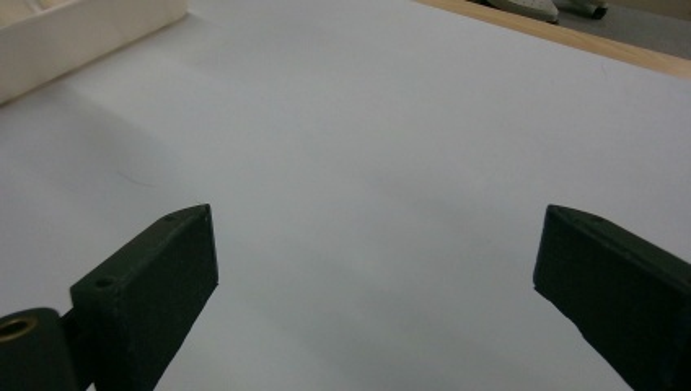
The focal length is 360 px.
Operator: Roughly how far is the surface at x=567, y=106 from the surface at x=611, y=233 in the actual scene? Reply in plain English.
Robot: approx 0.240 m
Operator: Tell me the distance between the surface at x=328, y=158 and the surface at x=233, y=31. Reply in plain English.
Robot: My estimate is 0.195 m.
Operator: What distance separates the surface at x=233, y=31 from the camera? Reply in plain English.
Robot: Estimated at 0.338 m.
Operator: Would you say the surface at x=515, y=370 or the surface at x=611, y=233 is farther from the camera? Reply in plain English.
Robot: The farther one is the surface at x=515, y=370.
Operator: Quick one: the surface at x=328, y=158 or the surface at x=567, y=106, which is farther out from the camera? Reply in plain English.
Robot: I'd go with the surface at x=567, y=106.
Operator: Estimate the distance between the camera and the surface at x=276, y=325. Reply in plain English.
Robot: The surface at x=276, y=325 sits about 0.162 m away.
Operator: The surface at x=509, y=217 is less than 0.3 m from camera, true? True or false?
Robot: True.
